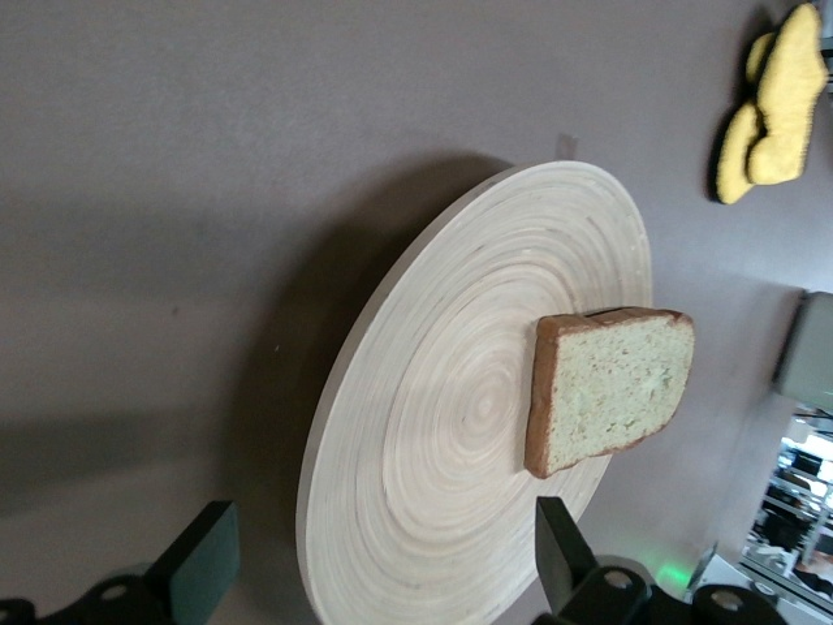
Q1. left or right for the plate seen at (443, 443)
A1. Right.

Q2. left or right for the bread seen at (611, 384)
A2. Right.

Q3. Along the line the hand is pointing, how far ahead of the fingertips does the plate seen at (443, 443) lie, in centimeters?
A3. 13.0 cm.

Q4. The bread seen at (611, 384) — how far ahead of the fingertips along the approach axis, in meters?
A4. 0.190 m.

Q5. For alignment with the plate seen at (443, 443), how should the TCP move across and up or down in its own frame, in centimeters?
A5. Right 2.3 cm and down 2.2 cm.

